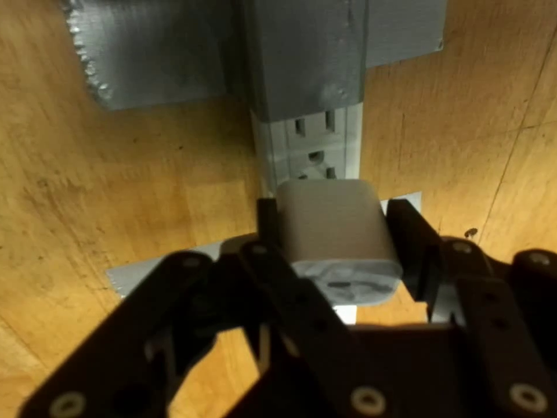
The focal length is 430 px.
Query: Say which is more distant from the camera: pixel (301, 54) or pixel (483, 121). Answer in a sentence.
Result: Pixel (483, 121) lies farther out.
Query: does pixel (63, 225) sit closer to the lens than pixel (487, 219) does
Answer yes or no.
Result: Yes.
Query: Is pixel (342, 101) at a shallower depth than pixel (432, 140)? Answer yes or no.
Result: Yes.
